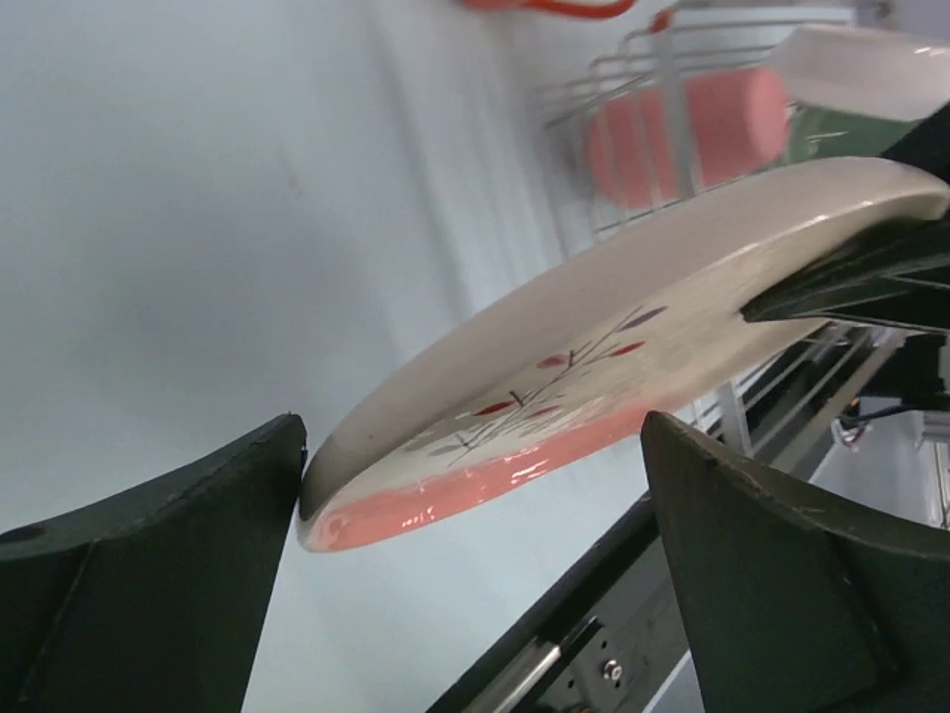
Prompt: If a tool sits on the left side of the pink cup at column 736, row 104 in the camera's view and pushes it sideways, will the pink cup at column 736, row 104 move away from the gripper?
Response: Yes.

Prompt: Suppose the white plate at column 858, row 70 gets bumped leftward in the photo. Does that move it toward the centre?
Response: Yes.

